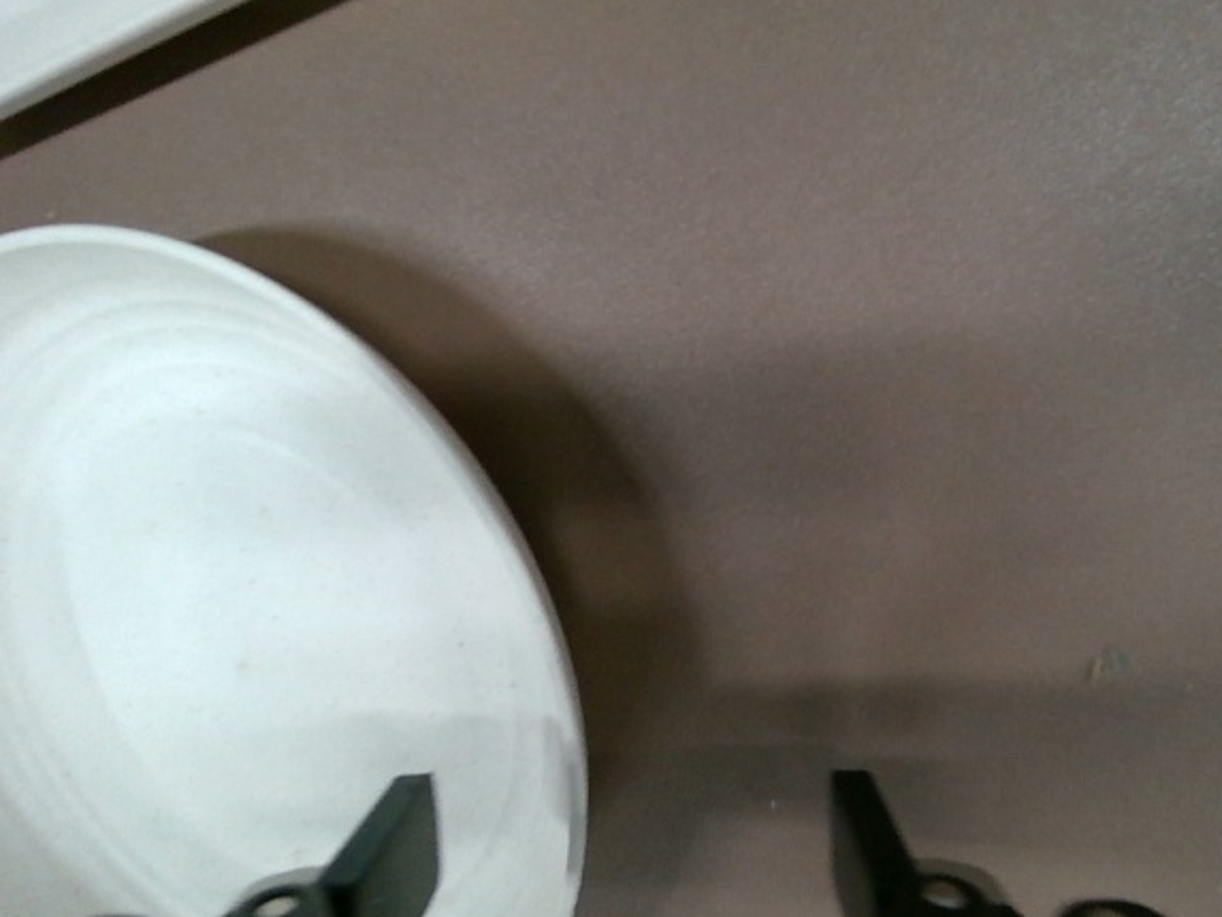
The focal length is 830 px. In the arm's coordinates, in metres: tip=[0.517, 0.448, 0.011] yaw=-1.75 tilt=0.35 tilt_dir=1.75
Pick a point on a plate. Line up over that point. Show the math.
Plate: pixel (271, 593)
Going straight down, the gripper lands at: (647, 779)
Offset right in the image: about -0.082 m
Offset up in the image: about 0.037 m
Image right, in the arm's axes = (cos(yaw), sin(yaw)) = (cos(-1.75), sin(-1.75)) = (-0.178, -0.984)
Image up, in the arm's axes = (-sin(yaw), cos(yaw)) = (0.984, -0.178)
Move = offset right * image right + offset up * image up = -0.082 * (-0.178, -0.984) + 0.037 * (0.984, -0.178) = (0.051, 0.074) m
Target = tip + move = (0.517, 0.448) + (0.051, 0.074) = (0.568, 0.522) m
Distance to move = sqrt(0.051^2 + 0.074^2) = 0.090 m
Already lined up (within 0.02 m)? 0.090 >= 0.02, so no
